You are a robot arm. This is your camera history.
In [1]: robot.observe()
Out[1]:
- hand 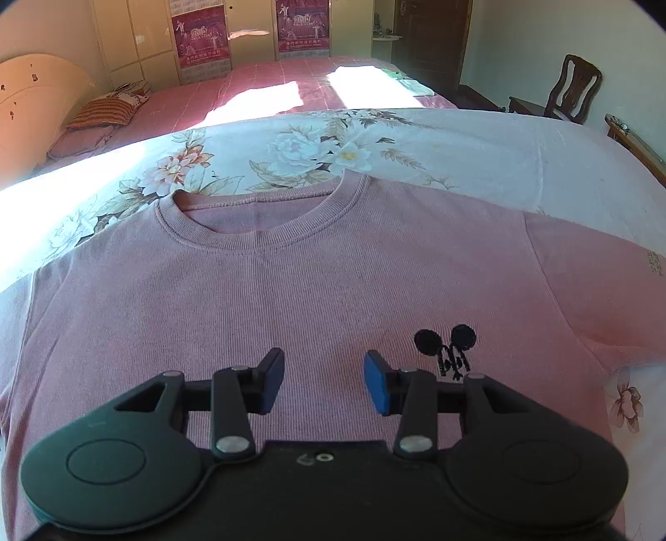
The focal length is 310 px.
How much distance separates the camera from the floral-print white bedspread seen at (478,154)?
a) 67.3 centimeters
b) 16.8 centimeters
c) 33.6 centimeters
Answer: c)
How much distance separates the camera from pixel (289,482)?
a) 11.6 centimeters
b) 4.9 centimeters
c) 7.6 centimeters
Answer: b)
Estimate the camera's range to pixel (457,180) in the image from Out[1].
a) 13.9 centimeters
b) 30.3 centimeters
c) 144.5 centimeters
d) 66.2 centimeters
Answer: b)
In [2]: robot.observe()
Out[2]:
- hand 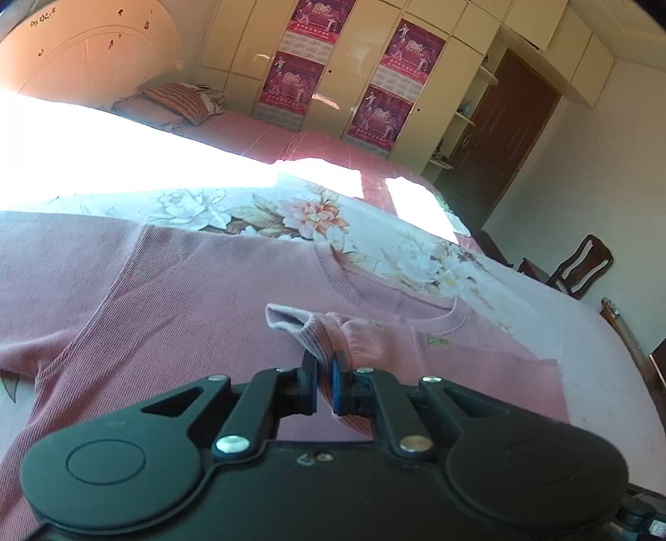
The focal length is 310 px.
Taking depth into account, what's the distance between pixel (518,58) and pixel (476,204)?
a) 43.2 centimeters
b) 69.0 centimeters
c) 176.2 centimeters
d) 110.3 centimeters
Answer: c)
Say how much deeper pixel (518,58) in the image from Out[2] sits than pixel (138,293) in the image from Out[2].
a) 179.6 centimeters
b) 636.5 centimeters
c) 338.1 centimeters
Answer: a)
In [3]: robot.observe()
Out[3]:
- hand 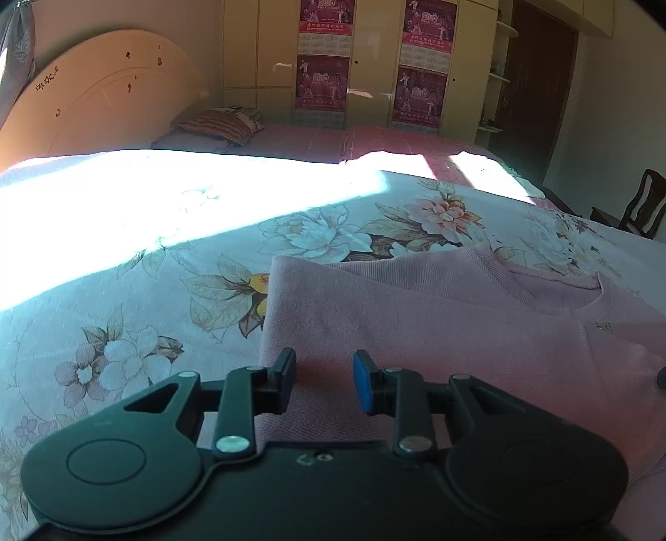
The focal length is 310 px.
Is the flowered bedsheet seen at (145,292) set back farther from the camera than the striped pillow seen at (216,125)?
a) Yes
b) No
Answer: b)
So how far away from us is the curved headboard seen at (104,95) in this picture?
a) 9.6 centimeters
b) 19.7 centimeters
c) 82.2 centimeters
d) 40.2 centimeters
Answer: c)
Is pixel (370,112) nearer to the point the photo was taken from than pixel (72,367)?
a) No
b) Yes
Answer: a)
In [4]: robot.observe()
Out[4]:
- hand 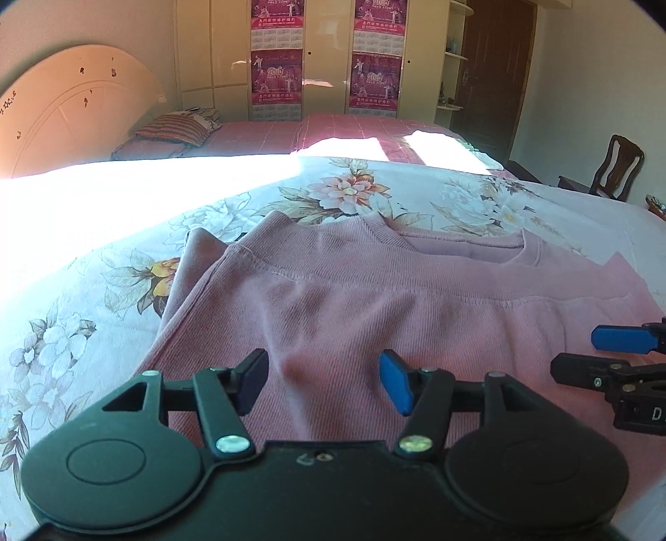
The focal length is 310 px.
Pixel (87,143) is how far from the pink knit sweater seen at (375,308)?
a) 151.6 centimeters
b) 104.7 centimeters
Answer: a)
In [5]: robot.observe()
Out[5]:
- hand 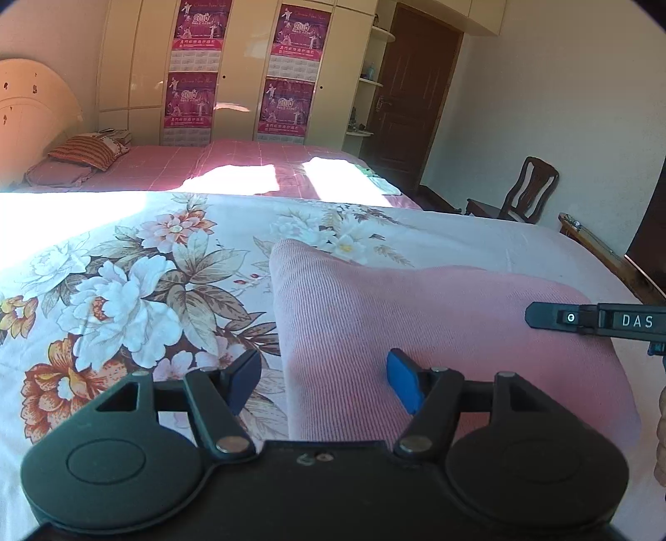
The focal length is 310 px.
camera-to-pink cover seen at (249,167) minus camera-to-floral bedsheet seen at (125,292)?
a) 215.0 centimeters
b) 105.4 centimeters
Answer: b)
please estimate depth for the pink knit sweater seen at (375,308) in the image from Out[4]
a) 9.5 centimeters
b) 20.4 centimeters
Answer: b)
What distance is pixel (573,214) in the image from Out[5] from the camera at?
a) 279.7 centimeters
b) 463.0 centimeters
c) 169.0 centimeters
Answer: c)
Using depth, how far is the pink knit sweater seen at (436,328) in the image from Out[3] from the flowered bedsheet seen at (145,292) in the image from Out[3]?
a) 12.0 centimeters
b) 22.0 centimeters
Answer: b)
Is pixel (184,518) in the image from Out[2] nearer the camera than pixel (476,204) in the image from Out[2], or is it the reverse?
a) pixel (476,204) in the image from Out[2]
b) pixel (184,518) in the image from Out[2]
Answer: b)
